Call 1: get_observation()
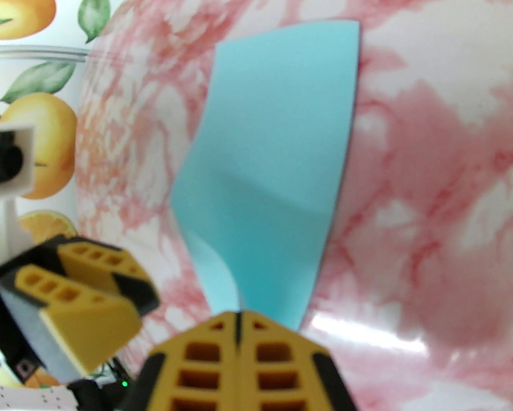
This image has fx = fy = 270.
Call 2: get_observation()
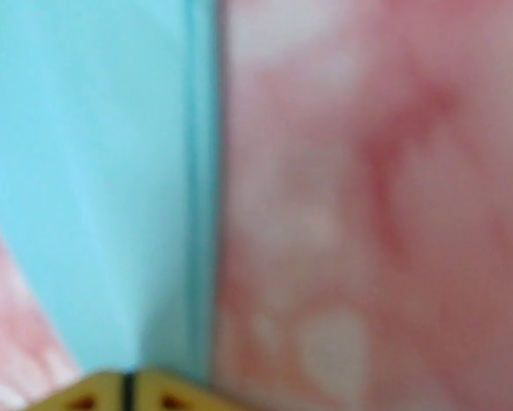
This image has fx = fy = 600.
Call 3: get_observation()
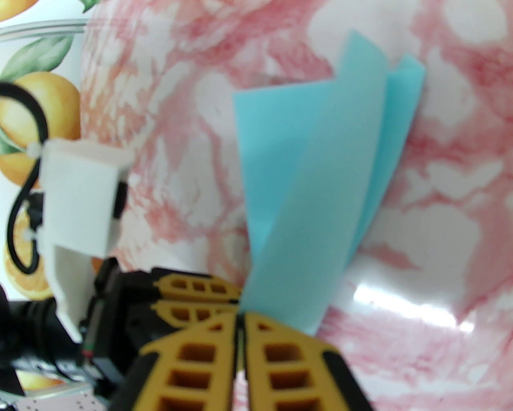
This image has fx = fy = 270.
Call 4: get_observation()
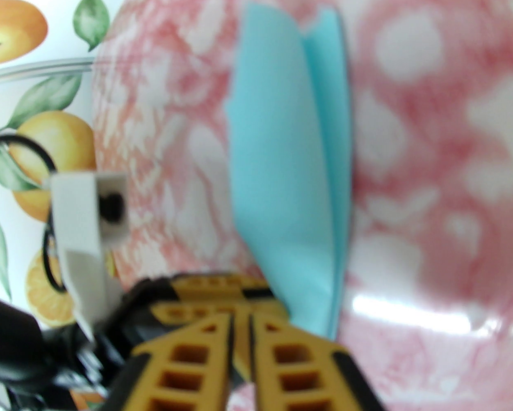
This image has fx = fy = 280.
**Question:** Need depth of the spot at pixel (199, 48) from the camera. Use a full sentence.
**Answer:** The scene depth at the spot at pixel (199, 48) is 163mm.

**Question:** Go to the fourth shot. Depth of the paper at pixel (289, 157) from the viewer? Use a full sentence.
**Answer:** From where the picture was taken, the paper at pixel (289, 157) is about 107mm away.

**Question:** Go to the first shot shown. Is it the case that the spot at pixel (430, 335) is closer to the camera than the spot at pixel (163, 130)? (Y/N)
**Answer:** Y.

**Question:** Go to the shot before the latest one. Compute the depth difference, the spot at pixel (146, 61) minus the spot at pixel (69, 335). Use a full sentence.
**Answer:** How much farther the spot at pixel (146, 61) is than the spot at pixel (69, 335) from the camera: 100mm.

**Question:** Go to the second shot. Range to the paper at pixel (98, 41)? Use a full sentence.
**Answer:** The distance from the camera to the paper at pixel (98, 41) is 81mm.

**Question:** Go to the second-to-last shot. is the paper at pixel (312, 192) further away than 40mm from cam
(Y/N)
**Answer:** Y.

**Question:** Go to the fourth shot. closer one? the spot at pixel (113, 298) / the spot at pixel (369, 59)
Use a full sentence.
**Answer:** Looking at the spot at pixel (113, 298) and the spot at pixel (369, 59), what sits nearer the lens is the spot at pixel (369, 59).

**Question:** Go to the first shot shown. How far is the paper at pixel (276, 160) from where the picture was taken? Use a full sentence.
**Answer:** The paper at pixel (276, 160) appears at a camera distance of 127mm.

